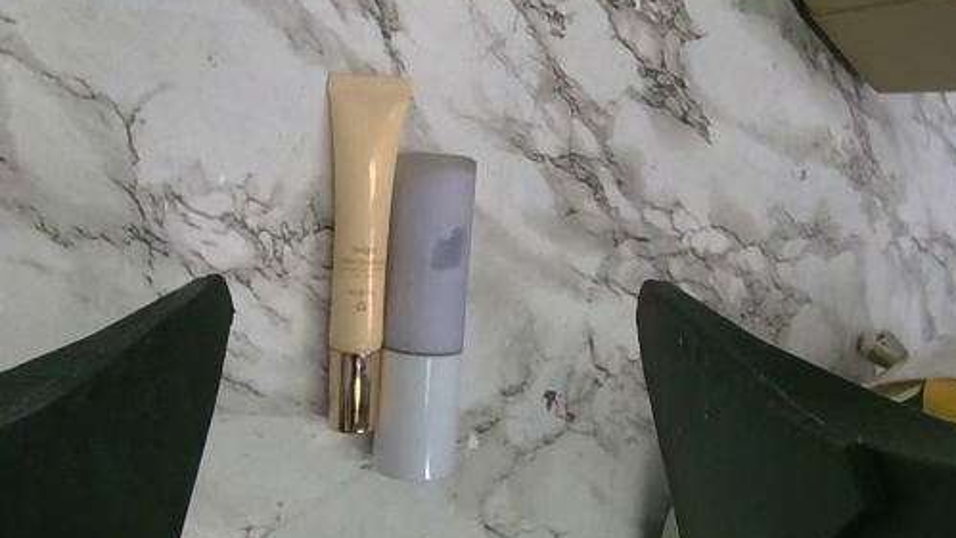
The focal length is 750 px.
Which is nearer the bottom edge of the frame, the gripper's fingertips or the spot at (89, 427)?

the spot at (89, 427)

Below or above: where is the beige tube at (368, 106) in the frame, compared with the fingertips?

above

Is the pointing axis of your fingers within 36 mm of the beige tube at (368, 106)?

no

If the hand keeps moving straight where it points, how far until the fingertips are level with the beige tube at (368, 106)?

approx. 11.6 cm

